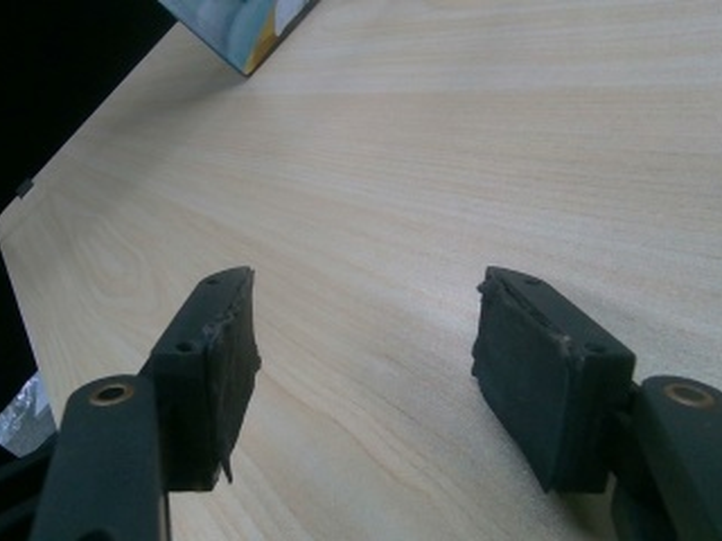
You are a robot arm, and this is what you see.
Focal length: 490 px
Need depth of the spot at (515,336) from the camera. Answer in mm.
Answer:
Close to 81 mm.
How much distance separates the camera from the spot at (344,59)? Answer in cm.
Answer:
Somewhere near 24.8 cm.
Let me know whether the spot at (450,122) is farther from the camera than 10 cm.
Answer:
Yep.
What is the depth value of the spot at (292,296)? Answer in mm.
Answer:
The spot at (292,296) sits about 163 mm away.
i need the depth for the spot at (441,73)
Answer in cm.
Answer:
I'd say 19.2 cm.
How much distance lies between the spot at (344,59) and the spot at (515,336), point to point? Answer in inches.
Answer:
About 8.1 in, straight-line.
